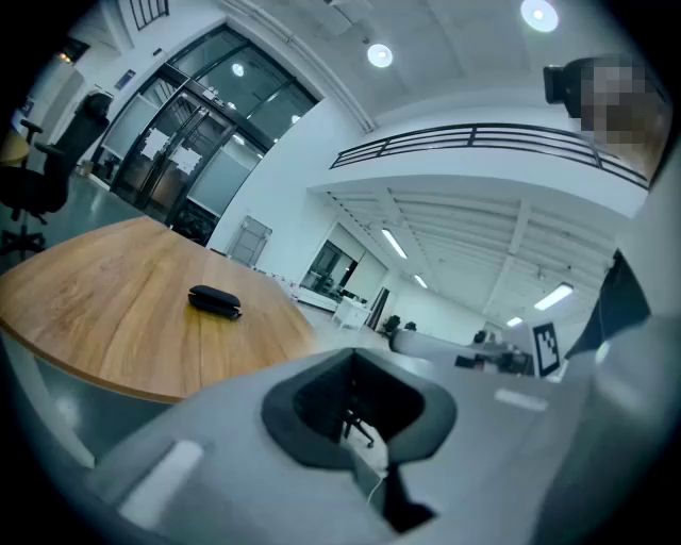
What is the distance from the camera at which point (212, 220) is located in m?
2.51

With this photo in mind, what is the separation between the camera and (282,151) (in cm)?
268.9

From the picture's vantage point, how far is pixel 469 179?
1.10m

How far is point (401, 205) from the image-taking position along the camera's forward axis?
95.87 inches

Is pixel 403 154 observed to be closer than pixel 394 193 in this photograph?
Yes

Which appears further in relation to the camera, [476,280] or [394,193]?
[476,280]

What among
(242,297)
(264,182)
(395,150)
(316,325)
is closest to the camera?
(242,297)

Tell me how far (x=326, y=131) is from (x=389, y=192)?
2.40m

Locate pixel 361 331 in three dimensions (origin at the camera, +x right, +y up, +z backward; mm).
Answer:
(387, -1893, -4649)

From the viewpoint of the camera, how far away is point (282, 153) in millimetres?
2701

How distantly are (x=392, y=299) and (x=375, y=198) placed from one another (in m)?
4.09

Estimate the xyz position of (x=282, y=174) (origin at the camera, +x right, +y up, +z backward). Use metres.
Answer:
(-1.343, 1.942, -2.852)

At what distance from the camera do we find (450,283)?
3.84 metres

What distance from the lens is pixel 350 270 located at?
17.122ft

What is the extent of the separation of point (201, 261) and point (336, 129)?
414.1 cm

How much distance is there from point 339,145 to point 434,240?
3.08 m

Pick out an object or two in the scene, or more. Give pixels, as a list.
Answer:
- counter [106, 308]

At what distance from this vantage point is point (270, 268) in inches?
130.18
